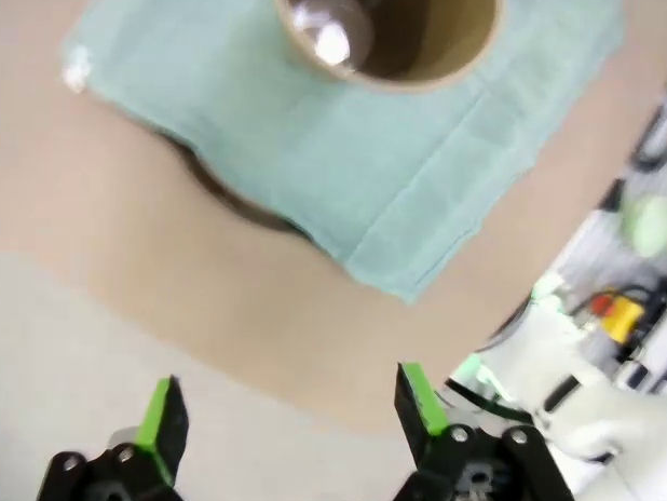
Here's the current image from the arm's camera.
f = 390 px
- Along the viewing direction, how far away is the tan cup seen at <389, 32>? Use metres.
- 0.238 m or so.
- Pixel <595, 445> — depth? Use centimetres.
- That's 35.9 cm.
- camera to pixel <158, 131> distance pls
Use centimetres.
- I'd estimate 26.0 cm.
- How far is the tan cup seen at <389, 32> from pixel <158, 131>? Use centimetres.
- Around 17.9 cm.
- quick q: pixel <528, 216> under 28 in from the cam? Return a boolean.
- True
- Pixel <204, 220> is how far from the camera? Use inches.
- Somewhere near 11.7 in.
